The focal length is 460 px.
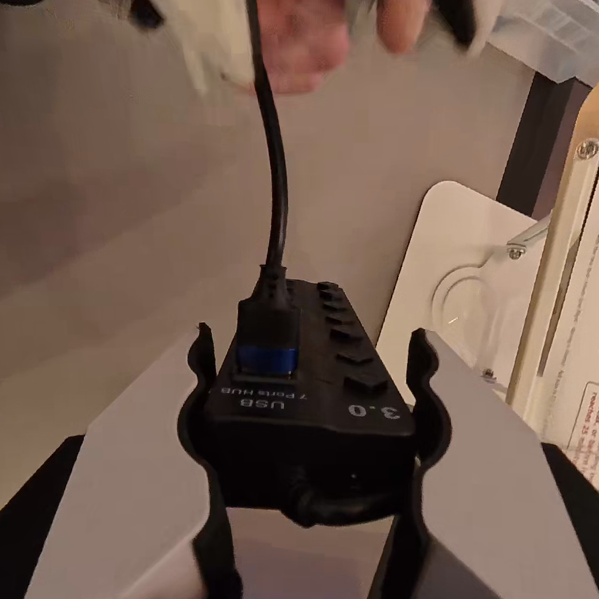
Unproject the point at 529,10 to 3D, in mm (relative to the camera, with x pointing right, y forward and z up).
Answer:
(199, 442, 237)

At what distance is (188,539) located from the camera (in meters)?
0.065

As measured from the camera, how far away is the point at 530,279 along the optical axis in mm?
506

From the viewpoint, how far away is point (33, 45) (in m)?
0.409

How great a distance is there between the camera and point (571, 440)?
0.283m

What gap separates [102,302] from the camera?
41.0cm

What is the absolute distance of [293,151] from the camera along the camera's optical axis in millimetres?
455

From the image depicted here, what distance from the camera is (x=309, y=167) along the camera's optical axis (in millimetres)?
457

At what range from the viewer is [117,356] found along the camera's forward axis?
411 mm

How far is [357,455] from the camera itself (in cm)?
8.9

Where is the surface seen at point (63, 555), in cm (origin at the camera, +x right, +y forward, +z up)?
(-3.5, 6.3, -3.8)

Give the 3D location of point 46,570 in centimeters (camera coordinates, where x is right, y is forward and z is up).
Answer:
(-3.6, 6.1, -3.9)
